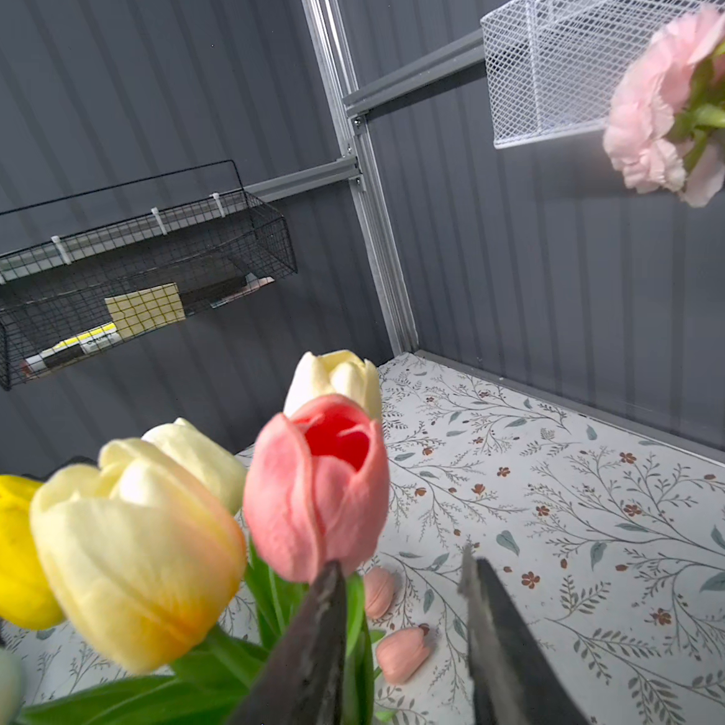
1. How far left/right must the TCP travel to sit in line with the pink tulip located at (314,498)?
left: 0.021 meters
